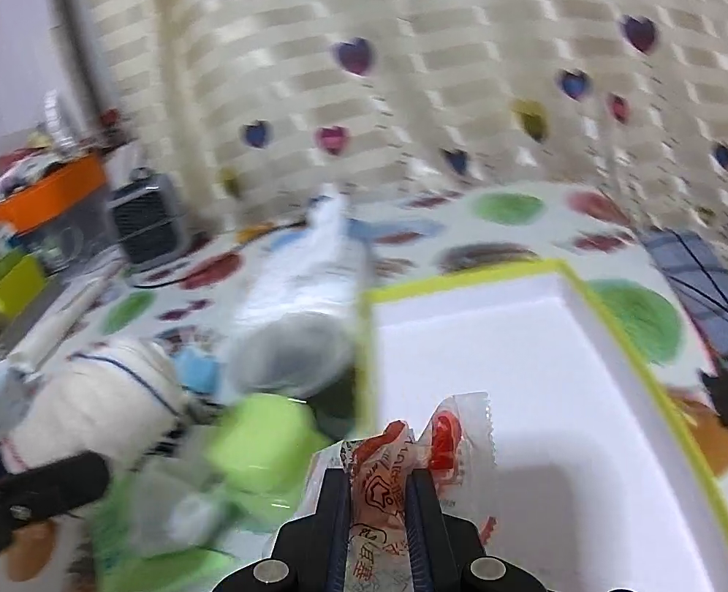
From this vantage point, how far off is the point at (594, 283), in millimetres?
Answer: 335 millimetres
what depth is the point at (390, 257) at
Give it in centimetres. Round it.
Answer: 46 centimetres
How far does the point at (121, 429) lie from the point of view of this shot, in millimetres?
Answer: 139 millimetres
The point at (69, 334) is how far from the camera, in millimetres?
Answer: 524 millimetres
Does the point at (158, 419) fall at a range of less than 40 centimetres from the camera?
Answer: yes
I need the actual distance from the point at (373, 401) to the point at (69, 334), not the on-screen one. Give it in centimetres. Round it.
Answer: 49 centimetres
